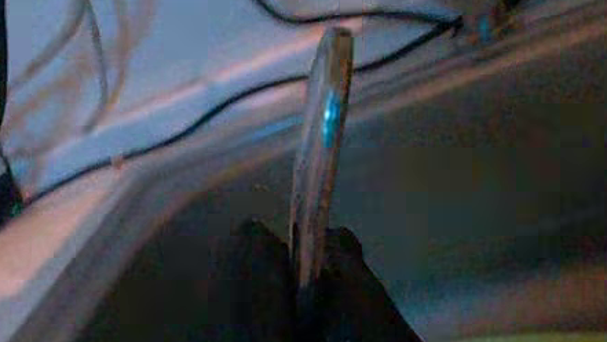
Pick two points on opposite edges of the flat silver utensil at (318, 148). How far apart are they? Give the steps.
Physical span: about 3.7 cm
Edge pixels: (296, 286), (339, 26)
Span in the image = sqrt((339 - 296)^2 + (286 - 26)^2) = 264 px
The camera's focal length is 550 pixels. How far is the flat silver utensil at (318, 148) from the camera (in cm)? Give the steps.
Depth = focal length * physical span / span in the image = 550 * 3.7 / 264 = 7.7 cm
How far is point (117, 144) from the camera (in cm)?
47.0
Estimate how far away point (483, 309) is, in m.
0.339
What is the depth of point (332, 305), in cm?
7.3
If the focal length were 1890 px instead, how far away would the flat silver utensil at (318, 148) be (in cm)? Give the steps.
Depth = focal length * physical span / span in the image = 1890 * 3.7 / 264 = 26.5 cm
